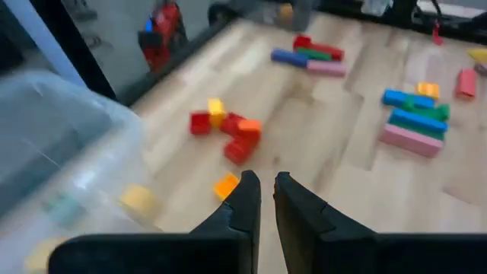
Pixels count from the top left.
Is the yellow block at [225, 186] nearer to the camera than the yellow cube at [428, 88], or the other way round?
yellow block
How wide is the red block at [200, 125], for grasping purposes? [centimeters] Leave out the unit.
3.1
